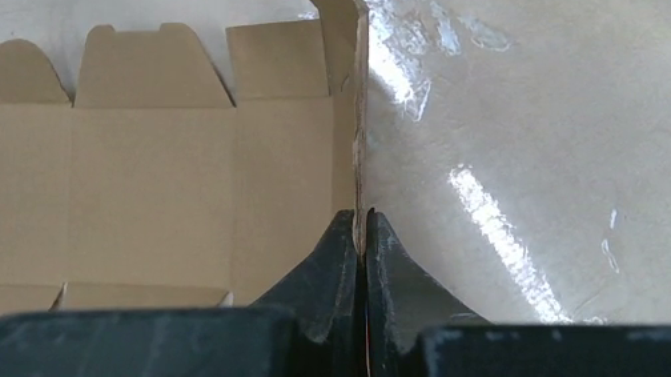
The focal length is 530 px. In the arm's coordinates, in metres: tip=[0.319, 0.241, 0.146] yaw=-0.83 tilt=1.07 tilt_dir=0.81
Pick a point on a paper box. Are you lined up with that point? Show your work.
Paper box: at (157, 189)
Spot straight below the gripper: (393, 239)
Offset right in the image ≈ -0.129 m
Offset up in the image ≈ 0.027 m
Image right, in the arm's axes = (cos(yaw), sin(yaw)) = (cos(-0.83), sin(-0.83)) = (0.675, -0.738)
Image up, in the arm's axes = (-sin(yaw), cos(yaw)) = (0.738, 0.675)
Move = offset right × image right + offset up × image up = -0.129 × (0.675, -0.738) + 0.027 × (0.738, 0.675) = (-0.067, 0.113) m
Goal = tip + move = (0.319, 0.241) + (-0.067, 0.113) = (0.252, 0.354) m
Distance to move = √((-0.067)² + 0.113²) = 0.131 m
Lined up (within 0.02 m)? 0.131 ≥ 0.02, so no
